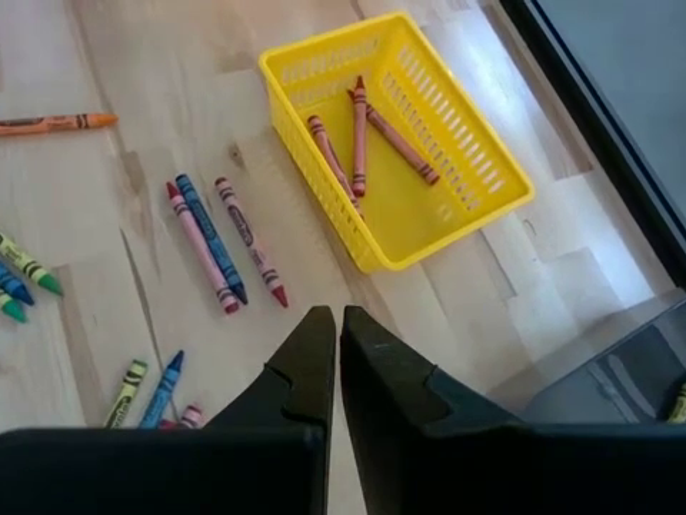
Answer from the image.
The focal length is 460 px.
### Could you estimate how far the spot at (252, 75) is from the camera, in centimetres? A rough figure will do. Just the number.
33

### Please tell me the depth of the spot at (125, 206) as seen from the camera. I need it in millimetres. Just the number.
277

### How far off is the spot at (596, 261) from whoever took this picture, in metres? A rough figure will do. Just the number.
0.35

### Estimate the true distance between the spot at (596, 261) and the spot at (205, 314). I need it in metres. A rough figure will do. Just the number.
0.28

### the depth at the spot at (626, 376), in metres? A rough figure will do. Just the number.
0.32

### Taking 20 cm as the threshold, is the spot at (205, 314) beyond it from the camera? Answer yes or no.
Yes.

